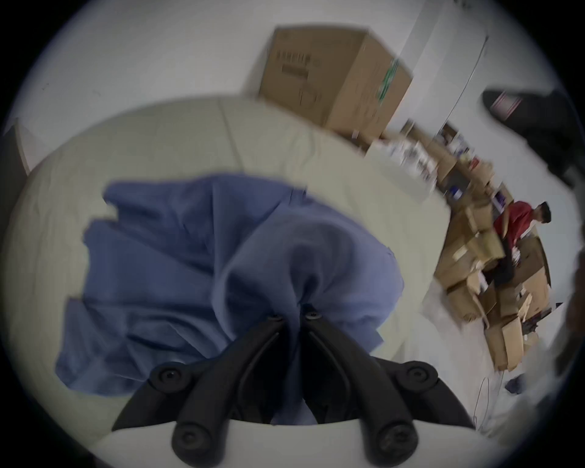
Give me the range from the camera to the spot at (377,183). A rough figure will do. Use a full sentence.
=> The spot at (377,183) lies at roughly 42 centimetres from the camera.
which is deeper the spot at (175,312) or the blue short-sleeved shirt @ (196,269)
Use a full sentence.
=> Between the spot at (175,312) and the blue short-sleeved shirt @ (196,269), the one lying at greater depth is the blue short-sleeved shirt @ (196,269).
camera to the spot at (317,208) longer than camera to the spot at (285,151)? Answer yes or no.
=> No.
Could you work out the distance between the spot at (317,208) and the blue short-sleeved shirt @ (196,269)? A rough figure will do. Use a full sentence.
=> The actual distance between the spot at (317,208) and the blue short-sleeved shirt @ (196,269) is close to 17 centimetres.
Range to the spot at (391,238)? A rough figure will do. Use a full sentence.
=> In camera coordinates, the spot at (391,238) has a depth of 30 centimetres.
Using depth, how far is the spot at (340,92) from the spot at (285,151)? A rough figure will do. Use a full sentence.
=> The segment joining the spot at (340,92) and the spot at (285,151) has a length of 39 centimetres.
